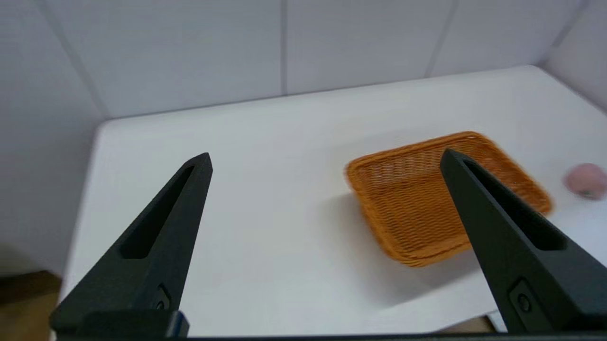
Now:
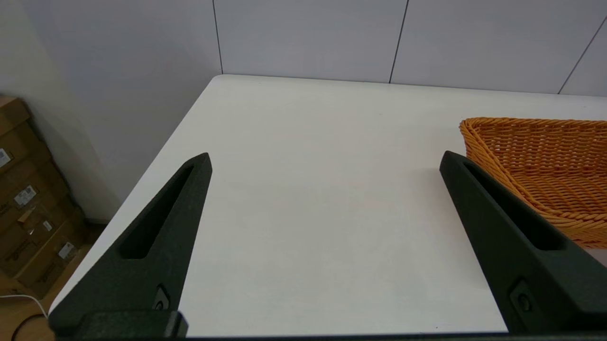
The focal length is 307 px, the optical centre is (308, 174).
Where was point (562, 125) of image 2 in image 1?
[421, 148]
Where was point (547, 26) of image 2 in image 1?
[410, 31]
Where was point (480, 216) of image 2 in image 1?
on the gripper
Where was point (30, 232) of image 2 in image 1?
out of view
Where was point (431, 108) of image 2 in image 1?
[326, 123]
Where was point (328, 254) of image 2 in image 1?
[259, 316]
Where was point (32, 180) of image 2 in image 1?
out of view
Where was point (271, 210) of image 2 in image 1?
[203, 288]
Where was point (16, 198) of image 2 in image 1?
out of view
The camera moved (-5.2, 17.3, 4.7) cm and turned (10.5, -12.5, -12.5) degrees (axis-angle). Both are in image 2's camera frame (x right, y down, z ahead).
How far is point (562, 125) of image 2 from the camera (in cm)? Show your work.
In image 1: (421, 148)
Lens distortion: small
Corrected for the turn = (421, 148) rotated by (-10.5, 12.5, 12.5) degrees = (503, 241)
Disparity in y = 241 - 125 = 116 px
Pixels from centre = 241 - 174 = 67 px
Depth = (focal length × move down - pixels from centre × move ahead) / disparity = (307 × 17.3 - 67 × 4.7) / 116 = (5311.1 - 314.9) / 116 = 4996.2 / 116 = 43.1 cm
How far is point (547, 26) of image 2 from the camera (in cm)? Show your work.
In image 1: (410, 31)
Lens distortion: small
Corrected for the turn = (410, 31) rotated by (-10.5, 12.5, 12.5) degrees = (507, 116)
Disparity in y = 116 - 26 = 90 px
Pixels from centre = 116 - 174 = -58 px
Depth = (focal length × move down - pixels from centre × move ahead) / disparity = (307 × 17.3 - (-58) × 4.7) / 90 = (5311.1 - (-272.6)) / 90 = 5583.7 / 90 = 62.0 cm
